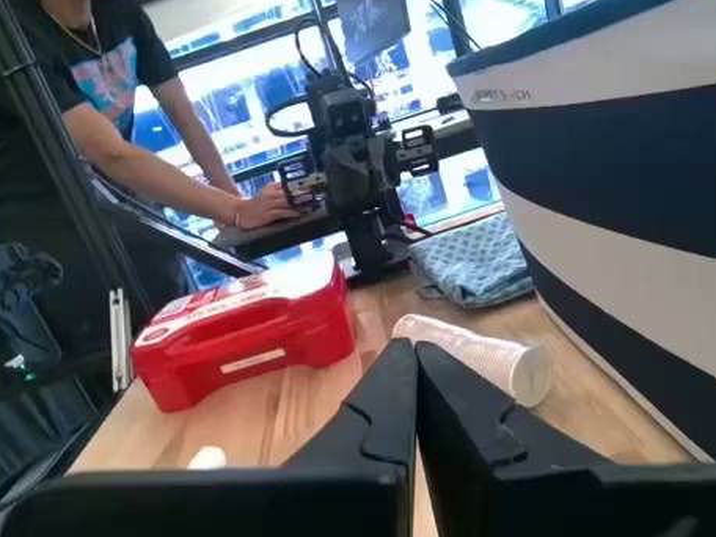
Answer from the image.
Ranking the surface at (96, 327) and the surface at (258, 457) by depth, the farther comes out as the surface at (96, 327).
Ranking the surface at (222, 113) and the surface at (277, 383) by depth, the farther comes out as the surface at (222, 113).
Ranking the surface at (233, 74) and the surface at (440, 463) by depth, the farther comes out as the surface at (233, 74).
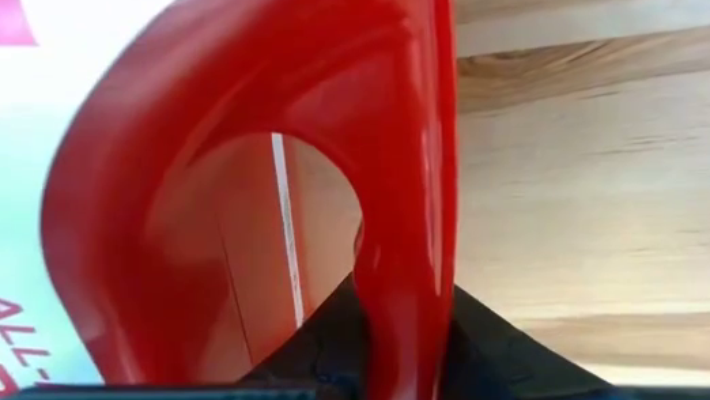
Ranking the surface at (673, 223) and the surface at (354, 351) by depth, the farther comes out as the surface at (673, 223).
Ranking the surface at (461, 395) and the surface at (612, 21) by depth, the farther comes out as the surface at (612, 21).
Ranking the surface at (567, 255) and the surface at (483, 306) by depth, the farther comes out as the surface at (567, 255).
